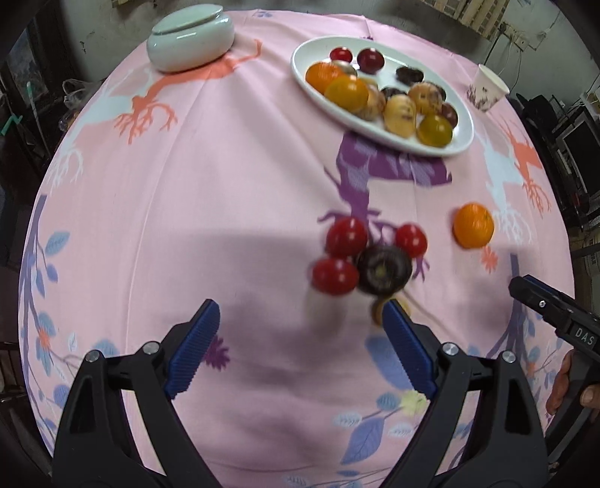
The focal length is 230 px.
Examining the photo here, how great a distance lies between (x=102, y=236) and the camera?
0.156 meters

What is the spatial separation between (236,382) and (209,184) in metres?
0.161

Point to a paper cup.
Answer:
(487, 92)

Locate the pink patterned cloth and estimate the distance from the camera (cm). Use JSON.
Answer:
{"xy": [224, 210], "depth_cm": 18.1}

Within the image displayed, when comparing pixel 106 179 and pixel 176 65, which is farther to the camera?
pixel 176 65

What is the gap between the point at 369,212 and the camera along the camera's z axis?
0.635ft

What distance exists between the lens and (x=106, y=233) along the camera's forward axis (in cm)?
15.8

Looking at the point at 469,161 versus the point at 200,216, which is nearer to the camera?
the point at 200,216

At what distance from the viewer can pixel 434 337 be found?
0.253ft

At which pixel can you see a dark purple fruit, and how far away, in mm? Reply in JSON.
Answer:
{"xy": [382, 268], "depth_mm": 158}

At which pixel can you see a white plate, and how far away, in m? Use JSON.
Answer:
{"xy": [463, 144], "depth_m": 0.202}

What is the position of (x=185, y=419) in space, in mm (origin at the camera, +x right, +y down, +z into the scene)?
(-91, 143, 123)

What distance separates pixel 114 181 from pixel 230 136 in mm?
132

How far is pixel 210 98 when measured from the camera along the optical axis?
21.7 cm

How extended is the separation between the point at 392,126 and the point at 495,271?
199mm

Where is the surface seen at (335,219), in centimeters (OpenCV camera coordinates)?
(3.0, -1.6, 18.9)

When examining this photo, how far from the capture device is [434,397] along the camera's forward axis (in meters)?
0.048

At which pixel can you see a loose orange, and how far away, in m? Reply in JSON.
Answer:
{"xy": [473, 225], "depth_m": 0.172}

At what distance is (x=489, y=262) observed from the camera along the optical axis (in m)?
0.193

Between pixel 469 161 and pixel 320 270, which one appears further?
pixel 469 161

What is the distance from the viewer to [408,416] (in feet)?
0.458

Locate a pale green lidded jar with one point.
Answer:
[190,36]

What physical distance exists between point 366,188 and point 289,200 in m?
0.071
